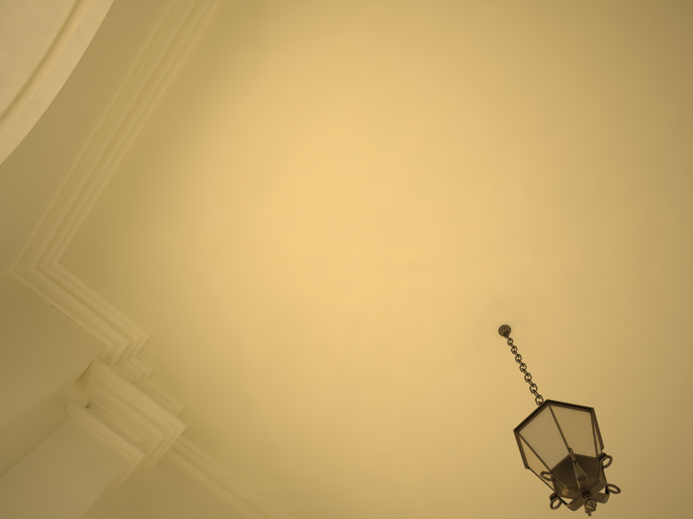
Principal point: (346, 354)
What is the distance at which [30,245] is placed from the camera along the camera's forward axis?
4913 mm

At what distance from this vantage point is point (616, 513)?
5595 millimetres

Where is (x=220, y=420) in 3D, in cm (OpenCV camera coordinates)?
(-120, 63, 563)

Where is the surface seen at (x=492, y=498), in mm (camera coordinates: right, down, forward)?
(1392, 1381, 5658)

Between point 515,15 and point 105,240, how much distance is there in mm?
3684

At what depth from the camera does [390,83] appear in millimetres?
4463

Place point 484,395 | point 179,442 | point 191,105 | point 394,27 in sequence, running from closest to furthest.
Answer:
point 394,27, point 191,105, point 484,395, point 179,442

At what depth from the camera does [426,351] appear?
5191mm

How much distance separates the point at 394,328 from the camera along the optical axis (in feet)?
16.9

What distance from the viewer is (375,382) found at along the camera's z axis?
5342 mm

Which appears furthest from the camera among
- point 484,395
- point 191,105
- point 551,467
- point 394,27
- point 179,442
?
point 179,442

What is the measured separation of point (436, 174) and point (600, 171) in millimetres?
1251

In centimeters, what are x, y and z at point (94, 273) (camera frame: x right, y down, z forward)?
(-222, -71, 521)

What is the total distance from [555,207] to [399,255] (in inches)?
50.4

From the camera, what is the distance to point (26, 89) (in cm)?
375

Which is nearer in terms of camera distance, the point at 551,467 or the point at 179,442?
the point at 551,467

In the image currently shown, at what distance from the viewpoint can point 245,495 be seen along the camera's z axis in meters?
5.78

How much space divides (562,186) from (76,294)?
4151 millimetres

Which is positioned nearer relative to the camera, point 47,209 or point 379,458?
point 47,209

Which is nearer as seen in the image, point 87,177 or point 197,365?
point 87,177

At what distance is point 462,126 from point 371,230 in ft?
3.44

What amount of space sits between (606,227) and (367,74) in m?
2.21

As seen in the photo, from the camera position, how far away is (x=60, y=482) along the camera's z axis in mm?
4108
